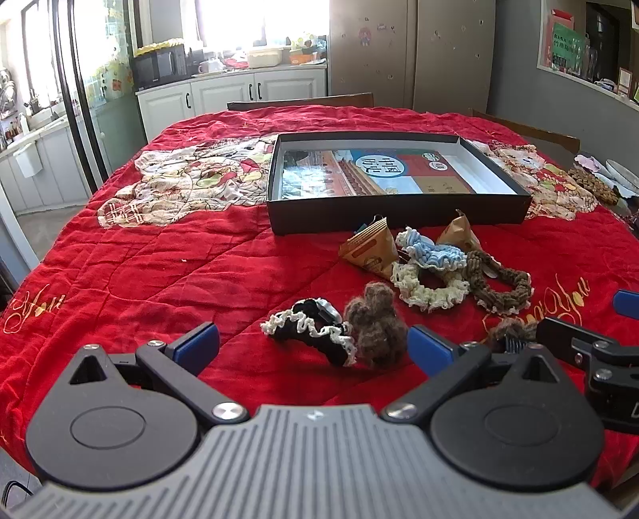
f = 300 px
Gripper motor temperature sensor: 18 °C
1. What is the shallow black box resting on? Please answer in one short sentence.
The shallow black box is resting on a red cloth that covers the table.
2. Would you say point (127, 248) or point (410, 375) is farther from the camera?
Point (127, 248).
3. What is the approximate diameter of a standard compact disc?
About 12 centimetres
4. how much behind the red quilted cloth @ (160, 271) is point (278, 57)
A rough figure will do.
141 centimetres.
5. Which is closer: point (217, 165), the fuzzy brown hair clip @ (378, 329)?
The fuzzy brown hair clip @ (378, 329).
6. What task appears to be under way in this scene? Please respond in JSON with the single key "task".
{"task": "picking up hair accessories from a table"}
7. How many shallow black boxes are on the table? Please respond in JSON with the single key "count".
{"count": 1}
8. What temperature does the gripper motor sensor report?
18 °C
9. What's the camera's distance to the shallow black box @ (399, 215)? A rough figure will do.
30 centimetres.
